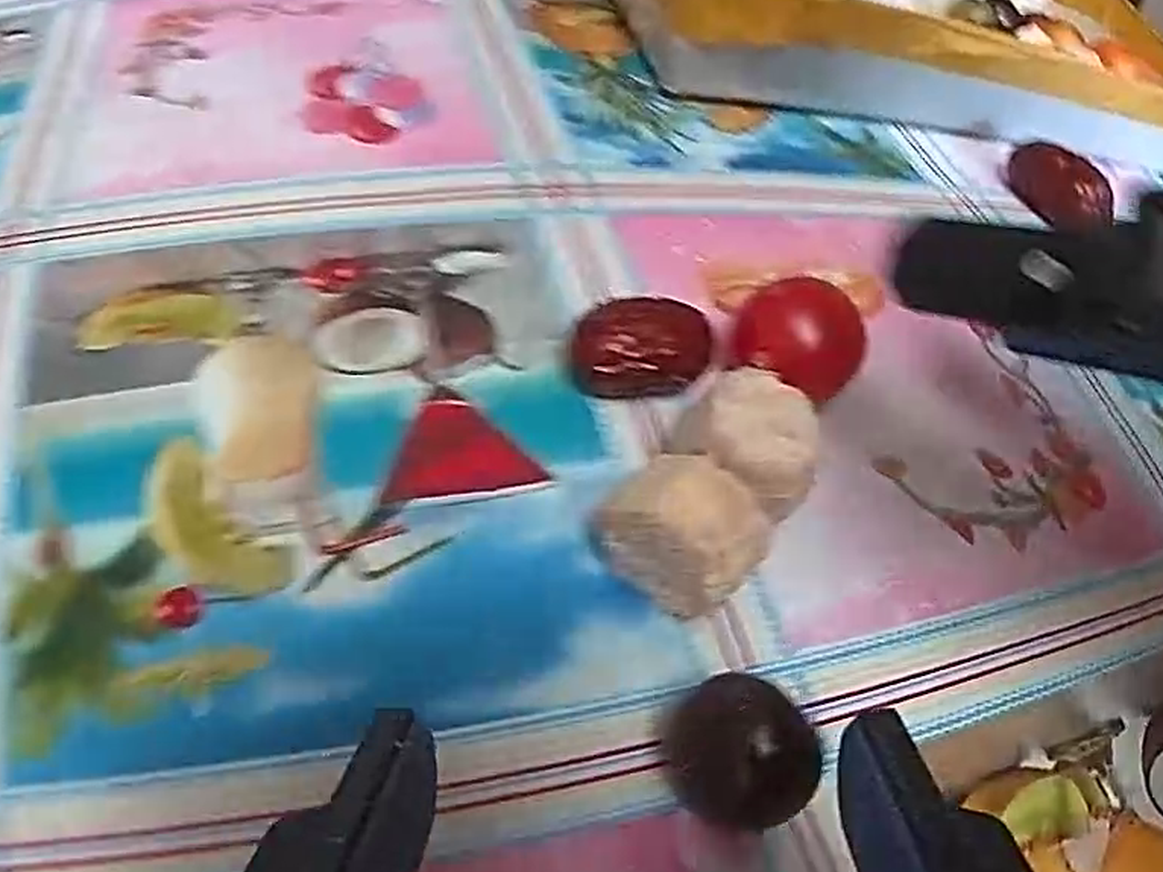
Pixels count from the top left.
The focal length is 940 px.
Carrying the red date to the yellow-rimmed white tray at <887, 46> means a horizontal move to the right in the frame.
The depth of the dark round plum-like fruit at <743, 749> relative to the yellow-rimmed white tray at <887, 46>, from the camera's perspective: closer.
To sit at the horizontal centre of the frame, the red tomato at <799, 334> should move left.
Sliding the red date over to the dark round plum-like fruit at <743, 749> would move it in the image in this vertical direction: down.
